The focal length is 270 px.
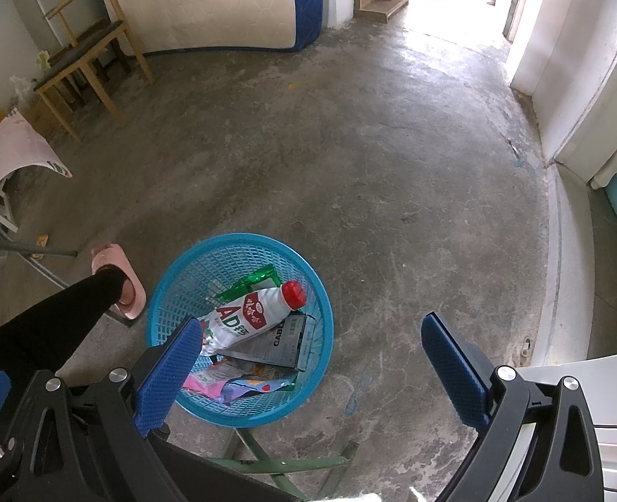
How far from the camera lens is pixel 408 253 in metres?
0.547

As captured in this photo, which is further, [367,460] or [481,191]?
[481,191]

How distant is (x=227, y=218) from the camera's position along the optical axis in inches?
24.22

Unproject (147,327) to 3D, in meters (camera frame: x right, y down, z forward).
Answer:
(-0.217, 0.105, 0.311)

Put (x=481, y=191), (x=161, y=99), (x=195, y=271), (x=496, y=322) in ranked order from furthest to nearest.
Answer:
(x=161, y=99), (x=481, y=191), (x=496, y=322), (x=195, y=271)

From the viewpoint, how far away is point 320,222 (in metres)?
0.591

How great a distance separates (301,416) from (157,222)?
0.575m

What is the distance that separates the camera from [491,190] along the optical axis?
0.590 meters

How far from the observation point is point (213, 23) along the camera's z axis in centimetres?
84.5

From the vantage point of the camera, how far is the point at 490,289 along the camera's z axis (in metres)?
0.496

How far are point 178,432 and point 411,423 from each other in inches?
18.59

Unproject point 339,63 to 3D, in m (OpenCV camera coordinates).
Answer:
(0.118, -0.709, 0.851)

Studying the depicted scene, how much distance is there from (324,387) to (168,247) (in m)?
0.475

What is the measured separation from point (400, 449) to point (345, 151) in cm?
70.0

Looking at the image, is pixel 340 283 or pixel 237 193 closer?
pixel 340 283

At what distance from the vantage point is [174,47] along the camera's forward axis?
1.033 meters

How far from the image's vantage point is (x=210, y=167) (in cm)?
68.6

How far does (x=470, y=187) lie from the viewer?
0.596 meters

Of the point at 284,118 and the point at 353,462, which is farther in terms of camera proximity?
the point at 284,118

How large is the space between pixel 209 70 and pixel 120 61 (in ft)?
2.437

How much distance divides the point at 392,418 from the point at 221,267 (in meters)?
0.411

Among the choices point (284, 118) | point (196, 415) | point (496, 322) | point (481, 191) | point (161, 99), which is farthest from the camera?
point (161, 99)

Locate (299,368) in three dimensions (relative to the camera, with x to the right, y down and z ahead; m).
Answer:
(-0.012, 0.150, 0.325)
